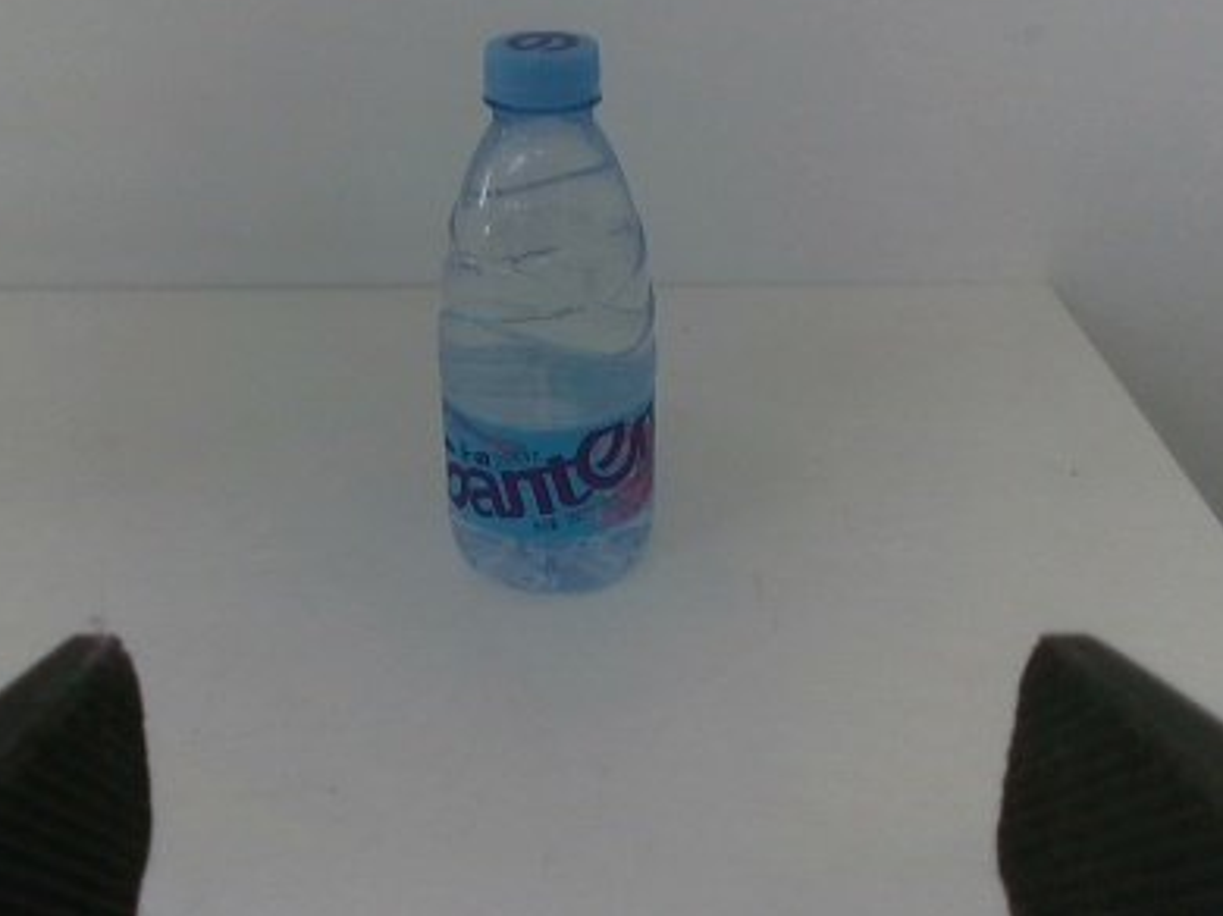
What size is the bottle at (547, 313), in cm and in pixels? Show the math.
Physical span ≈ 16.5 cm
Endpoints: (547, 32), (547, 588)
Apparent span = 588 - 32 = 556 px
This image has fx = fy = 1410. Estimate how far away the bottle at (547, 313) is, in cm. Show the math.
Depth = focal length * physical span / apparent span = 1410 * 16.5 / 556 = 41.8 cm
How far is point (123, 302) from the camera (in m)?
0.651
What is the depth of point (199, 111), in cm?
62.2
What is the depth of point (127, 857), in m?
0.113
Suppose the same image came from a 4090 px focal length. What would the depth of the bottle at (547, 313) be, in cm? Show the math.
Depth = focal length * physical span / apparent span = 4090 * 16.5 / 556 = 121.4 cm
